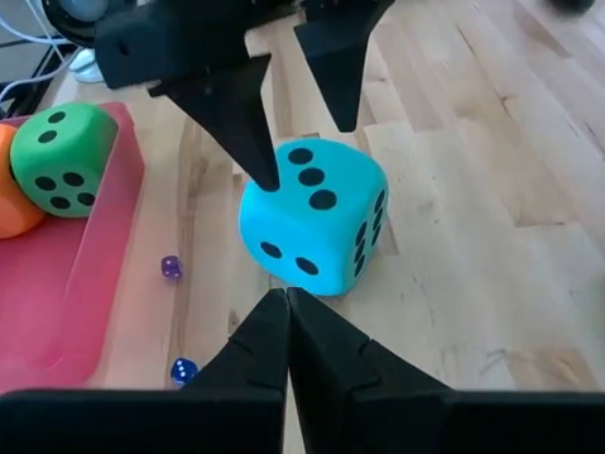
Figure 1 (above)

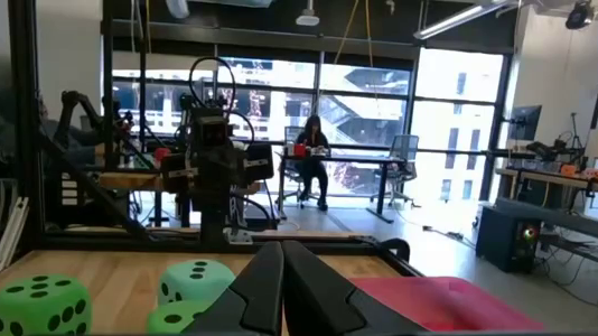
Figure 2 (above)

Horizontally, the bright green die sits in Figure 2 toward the left.
